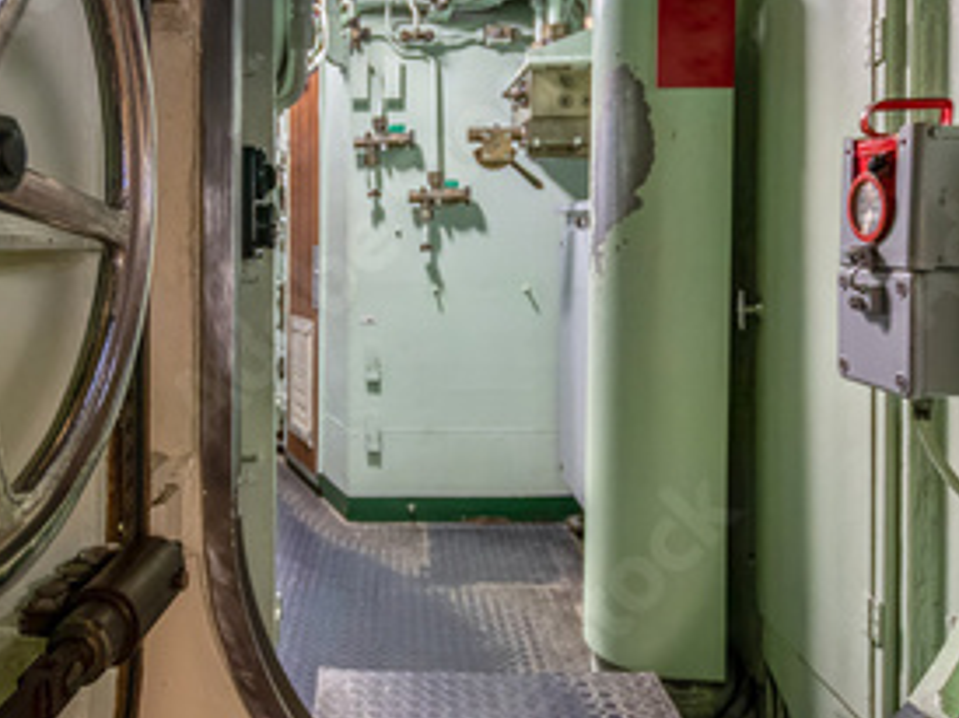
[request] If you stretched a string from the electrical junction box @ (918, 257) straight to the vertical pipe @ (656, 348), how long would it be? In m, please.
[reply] 0.52 m
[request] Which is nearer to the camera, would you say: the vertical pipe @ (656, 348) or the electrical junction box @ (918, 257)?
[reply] the electrical junction box
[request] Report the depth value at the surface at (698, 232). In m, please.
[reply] 1.45 m
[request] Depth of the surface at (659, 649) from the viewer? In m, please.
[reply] 1.45 m
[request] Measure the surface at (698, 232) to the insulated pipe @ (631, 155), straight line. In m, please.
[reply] 0.17 m
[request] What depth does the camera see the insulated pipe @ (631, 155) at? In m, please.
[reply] 1.46 m
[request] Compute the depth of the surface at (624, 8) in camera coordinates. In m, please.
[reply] 1.47 m
